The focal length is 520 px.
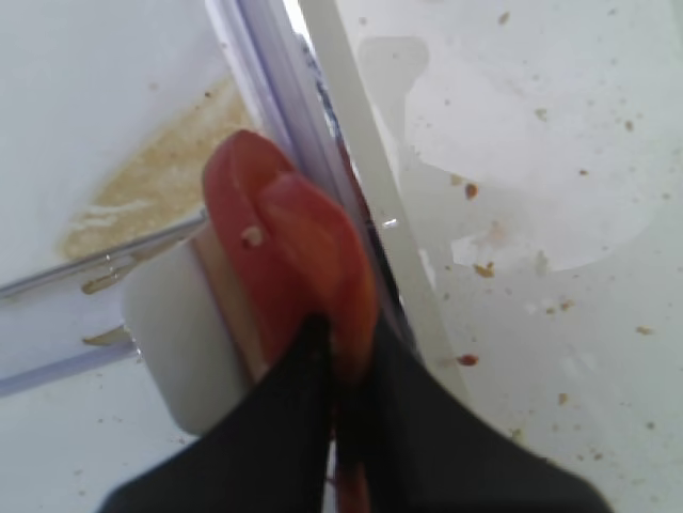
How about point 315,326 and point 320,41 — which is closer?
point 315,326

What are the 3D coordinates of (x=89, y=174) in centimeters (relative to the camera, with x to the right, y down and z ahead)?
(-7.4, -1.7, 15.4)

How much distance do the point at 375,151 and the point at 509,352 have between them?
0.250ft

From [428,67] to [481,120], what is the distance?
2.1 centimetres

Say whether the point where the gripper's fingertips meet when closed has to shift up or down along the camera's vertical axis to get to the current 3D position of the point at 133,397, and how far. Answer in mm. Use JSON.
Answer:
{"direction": "down", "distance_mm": 27}

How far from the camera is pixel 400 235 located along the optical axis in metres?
0.155

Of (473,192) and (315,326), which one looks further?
(473,192)

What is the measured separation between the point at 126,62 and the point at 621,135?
13.7 centimetres

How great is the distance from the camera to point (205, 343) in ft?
0.368

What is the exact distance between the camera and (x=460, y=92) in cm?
14.3

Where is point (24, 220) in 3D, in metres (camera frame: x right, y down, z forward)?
(-0.096, -0.003, 0.159)

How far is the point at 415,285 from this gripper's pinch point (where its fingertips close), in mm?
45

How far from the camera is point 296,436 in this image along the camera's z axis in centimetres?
7.1

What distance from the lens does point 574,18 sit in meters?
0.136

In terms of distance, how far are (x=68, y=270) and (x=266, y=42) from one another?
93 mm

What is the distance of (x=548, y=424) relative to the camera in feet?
0.563

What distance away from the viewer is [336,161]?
150 millimetres

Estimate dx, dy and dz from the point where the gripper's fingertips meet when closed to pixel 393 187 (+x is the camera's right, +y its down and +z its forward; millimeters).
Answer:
(14, -41, 30)

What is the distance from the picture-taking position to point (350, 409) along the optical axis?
0.107m

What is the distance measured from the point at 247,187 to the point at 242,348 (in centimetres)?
3.6

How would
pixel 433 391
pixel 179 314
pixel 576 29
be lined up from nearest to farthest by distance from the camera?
1. pixel 433 391
2. pixel 179 314
3. pixel 576 29

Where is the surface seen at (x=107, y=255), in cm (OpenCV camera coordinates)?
(-7.2, 0.7, 16.2)

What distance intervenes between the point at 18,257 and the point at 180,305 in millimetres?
86

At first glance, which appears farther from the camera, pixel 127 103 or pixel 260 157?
pixel 127 103

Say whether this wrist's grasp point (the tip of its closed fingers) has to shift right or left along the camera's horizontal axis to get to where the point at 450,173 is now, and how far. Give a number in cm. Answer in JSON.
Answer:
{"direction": "right", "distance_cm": 3.0}

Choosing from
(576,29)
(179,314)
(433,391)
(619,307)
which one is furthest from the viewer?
(619,307)

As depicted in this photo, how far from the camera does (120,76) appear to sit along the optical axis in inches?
5.74
